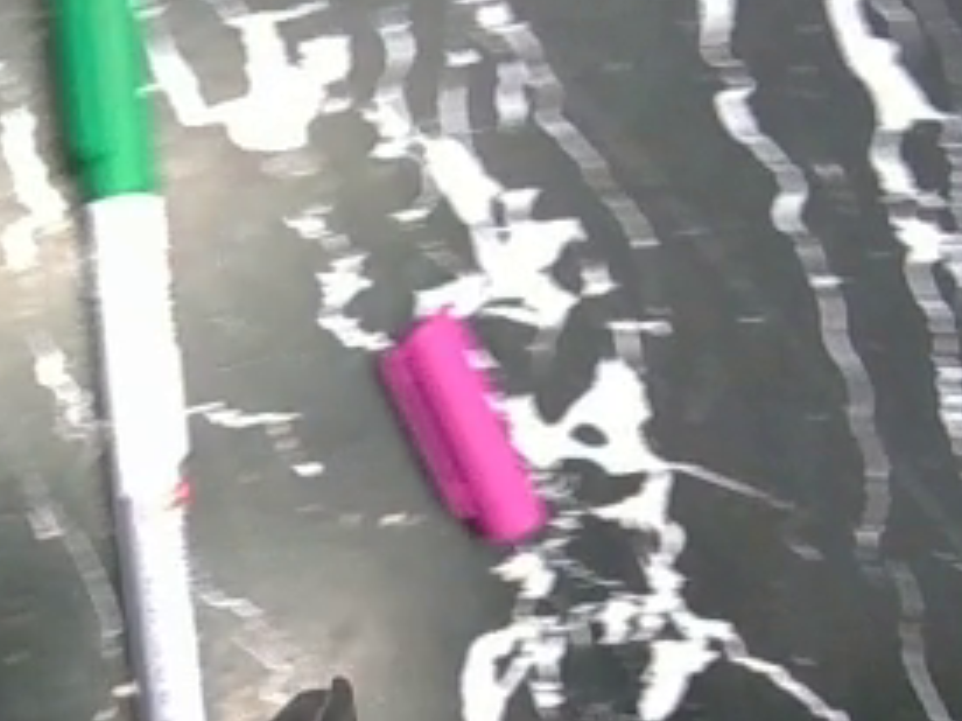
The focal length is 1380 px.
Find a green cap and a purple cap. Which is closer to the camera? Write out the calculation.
Green cap: pixel (96, 19), depth: about 20.5 cm
Purple cap: pixel (446, 404), depth: about 23.5 cm
Comparison: 20.5 < 23.5
Closer: green cap
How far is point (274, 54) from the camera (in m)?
0.228
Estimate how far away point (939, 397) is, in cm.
29.7
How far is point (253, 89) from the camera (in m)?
0.227
